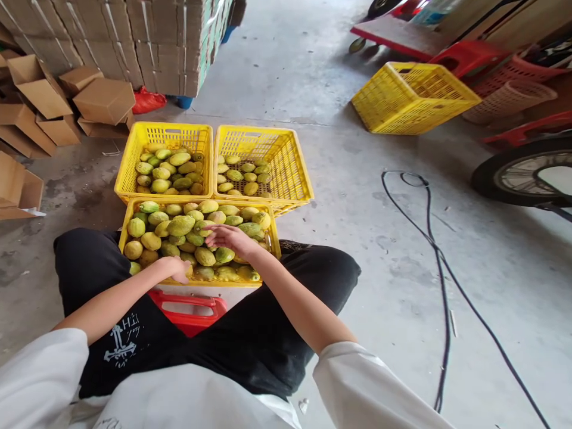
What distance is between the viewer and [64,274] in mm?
192

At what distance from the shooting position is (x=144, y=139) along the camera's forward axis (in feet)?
2.228

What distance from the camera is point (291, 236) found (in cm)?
96.2

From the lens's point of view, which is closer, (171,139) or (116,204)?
(116,204)

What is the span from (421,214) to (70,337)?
155.9cm

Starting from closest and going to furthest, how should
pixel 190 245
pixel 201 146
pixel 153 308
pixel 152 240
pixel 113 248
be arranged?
pixel 113 248 < pixel 153 308 < pixel 152 240 < pixel 190 245 < pixel 201 146

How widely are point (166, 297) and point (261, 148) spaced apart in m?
0.958

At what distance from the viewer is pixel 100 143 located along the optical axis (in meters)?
0.705

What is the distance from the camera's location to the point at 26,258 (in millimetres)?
387

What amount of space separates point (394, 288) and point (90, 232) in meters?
1.212

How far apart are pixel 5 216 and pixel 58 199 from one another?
0.233 m

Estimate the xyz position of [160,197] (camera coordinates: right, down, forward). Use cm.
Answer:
(-38.5, -7.7, 52.9)

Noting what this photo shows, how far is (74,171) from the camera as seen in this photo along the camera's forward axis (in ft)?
1.960

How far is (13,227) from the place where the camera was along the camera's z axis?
0.394 meters

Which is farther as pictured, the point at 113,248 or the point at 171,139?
the point at 171,139

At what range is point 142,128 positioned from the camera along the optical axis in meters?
0.619

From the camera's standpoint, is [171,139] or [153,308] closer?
[153,308]

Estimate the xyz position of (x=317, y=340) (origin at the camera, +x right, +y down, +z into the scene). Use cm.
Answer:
(4.0, 24.7, 33.5)

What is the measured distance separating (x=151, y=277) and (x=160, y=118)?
4.353ft

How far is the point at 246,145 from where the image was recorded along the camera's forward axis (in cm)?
94.8

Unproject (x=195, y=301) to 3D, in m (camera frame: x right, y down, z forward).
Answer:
(-0.275, 0.399, 0.577)

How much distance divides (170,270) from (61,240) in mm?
226

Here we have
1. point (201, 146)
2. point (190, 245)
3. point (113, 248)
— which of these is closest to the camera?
point (113, 248)
